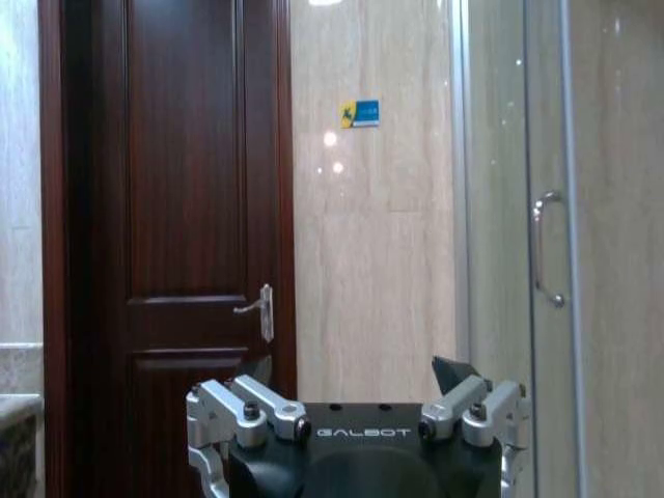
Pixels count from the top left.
Q: Estimate depth: pixel 58,117. Report lengths in cm. Leave out the unit.
A: 97.3
Q: If you measured from the camera, would pixel 524,140 or pixel 230,97 be closer?
A: pixel 524,140
Q: Looking at this photo, what's the depth of pixel 536,366 in cm? Leave out the unit.
A: 55.4
Q: I wonder if pixel 91,159 is further away from the camera than pixel 568,391. True or false?
A: True
Q: Say the depth of pixel 70,433. Report lengths in cm. Leave out the unit.
A: 98.4
Q: Determine the distance from pixel 536,366 to pixel 568,391. Report lengths in cm. Leave out the unit.
A: 5.7
